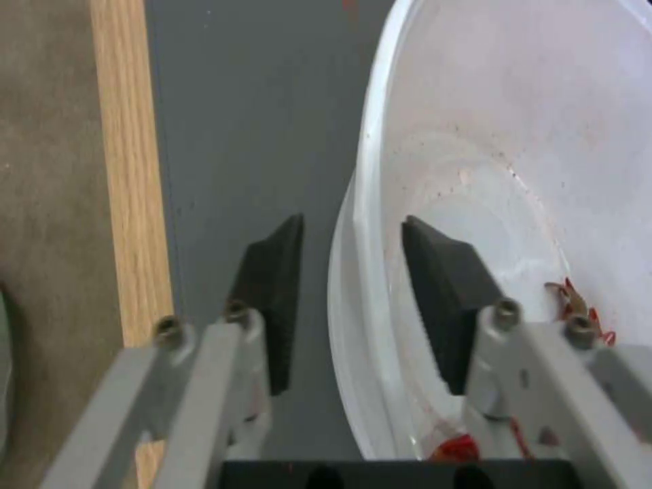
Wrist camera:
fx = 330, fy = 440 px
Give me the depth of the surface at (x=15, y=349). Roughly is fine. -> about 74 cm
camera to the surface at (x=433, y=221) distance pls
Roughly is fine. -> about 21 cm
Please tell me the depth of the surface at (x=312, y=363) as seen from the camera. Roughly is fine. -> about 16 cm
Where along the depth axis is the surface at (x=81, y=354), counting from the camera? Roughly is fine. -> about 78 cm
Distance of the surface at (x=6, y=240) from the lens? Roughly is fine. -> about 77 cm
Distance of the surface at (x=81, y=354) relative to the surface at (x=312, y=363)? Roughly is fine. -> about 86 cm
